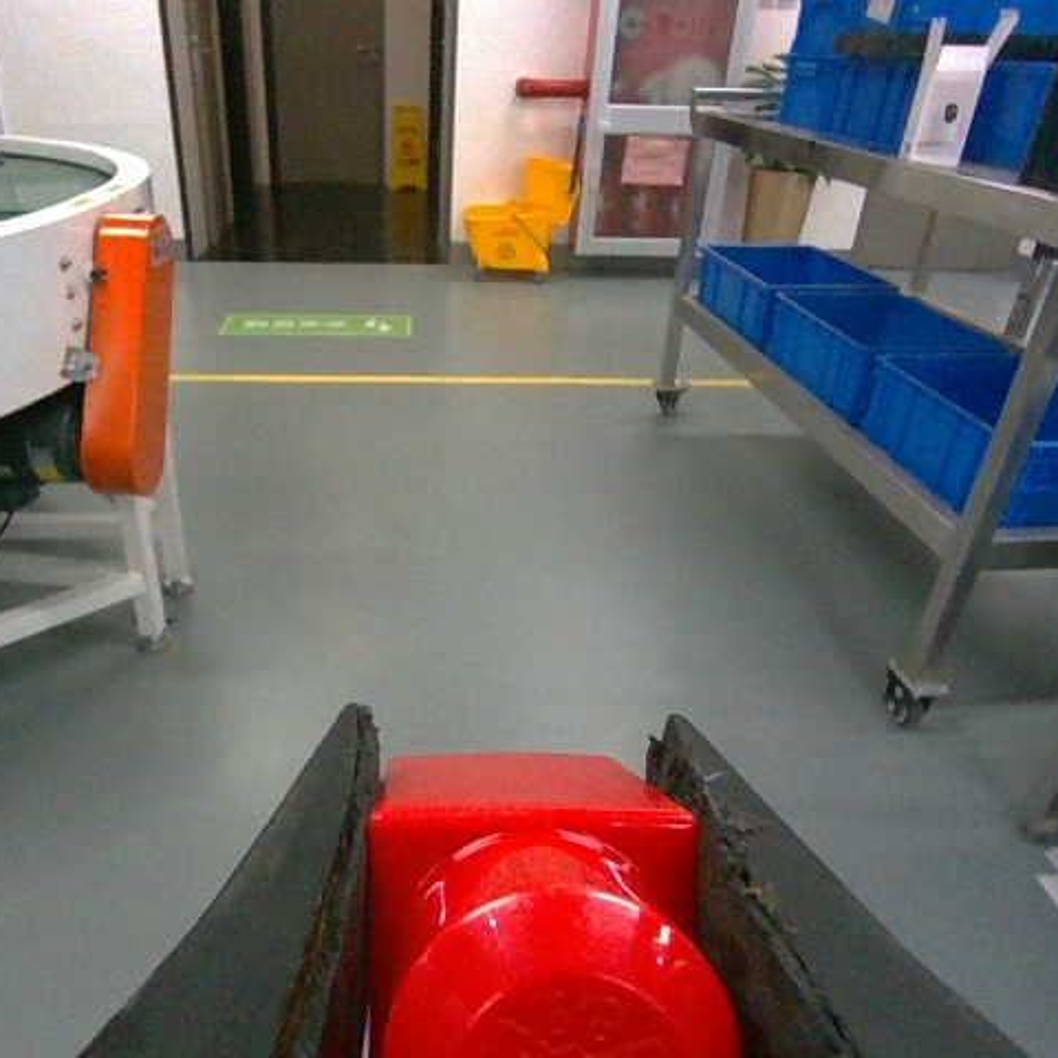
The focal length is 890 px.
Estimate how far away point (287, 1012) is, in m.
0.064
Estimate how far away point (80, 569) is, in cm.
173.2
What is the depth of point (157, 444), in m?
1.463
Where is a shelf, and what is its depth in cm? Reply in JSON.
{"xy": [849, 430], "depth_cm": 181.0}
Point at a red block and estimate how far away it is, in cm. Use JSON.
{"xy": [536, 880], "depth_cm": 7.3}
